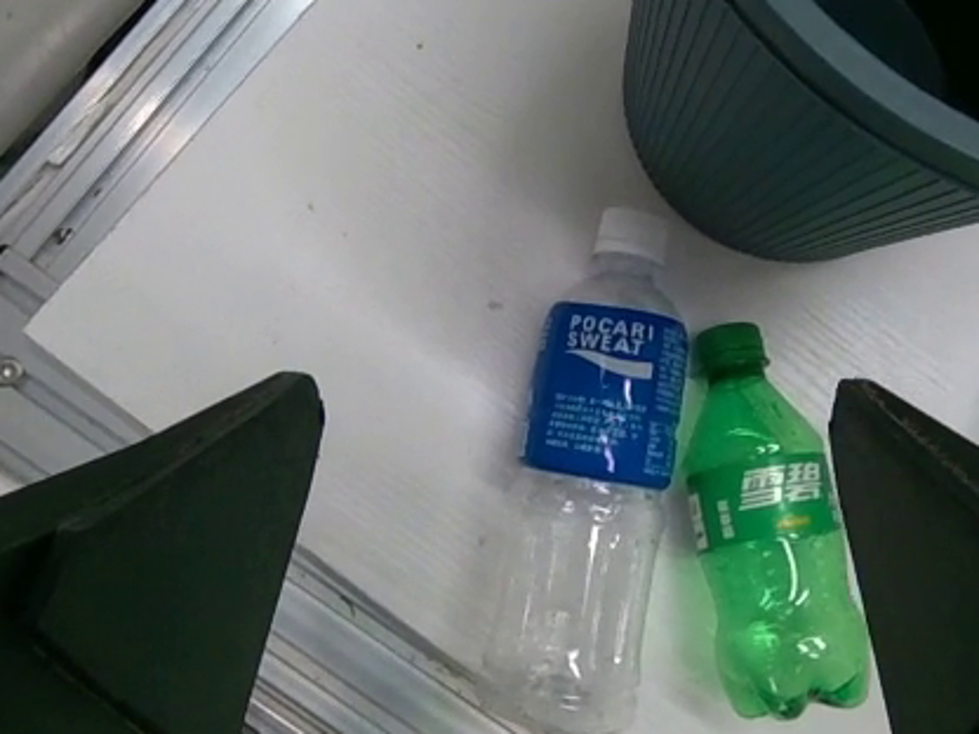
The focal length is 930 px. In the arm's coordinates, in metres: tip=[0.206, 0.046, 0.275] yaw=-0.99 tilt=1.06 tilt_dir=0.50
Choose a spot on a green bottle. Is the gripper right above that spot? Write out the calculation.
Green bottle: pixel (791, 631)
Spot straight below the gripper: (503, 431)
Error right in the image ≈ 0.114 m
Error up in the image ≈ -0.078 m
Image right, in the arm's axes = (cos(yaw), sin(yaw)) = (cos(-0.99), sin(-0.99)) = (0.549, -0.836)
Image up, in the arm's axes = (-sin(yaw), cos(yaw)) = (0.836, 0.549)
Move = error right × image right + error up × image up = 0.114 × (0.549, -0.836) + (-0.078) × (0.836, 0.549) = (-0.003, -0.138) m
New position = tip + move = (0.206, 0.046) + (-0.003, -0.138) = (0.203, -0.092) m
Length of the move = √((-0.003)² + (-0.138)²) = 0.138 m
Lined up (within 0.02 m)? 0.138 ≥ 0.02, so no
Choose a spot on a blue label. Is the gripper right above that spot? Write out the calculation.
Blue label: pixel (608, 379)
Spot straight below the gripper: (503, 431)
Error right in the image ≈ 0.038 m
Error up in the image ≈ 0.019 m
Image right, in the arm's axes = (cos(yaw), sin(yaw)) = (cos(-0.99), sin(-0.99)) = (0.549, -0.836)
Image up, in the arm's axes = (-sin(yaw), cos(yaw)) = (0.836, 0.549)
Move = error right × image right + error up × image up = 0.038 × (0.549, -0.836) + 0.019 × (0.836, 0.549) = (0.037, -0.021) m
New position = tip + move = (0.206, 0.046) + (0.037, -0.021) = (0.243, 0.025) m
Length of the move = √(0.037² + (-0.021)²) = 0.043 m
Lined up (within 0.02 m)? 0.043 ≥ 0.02, so no
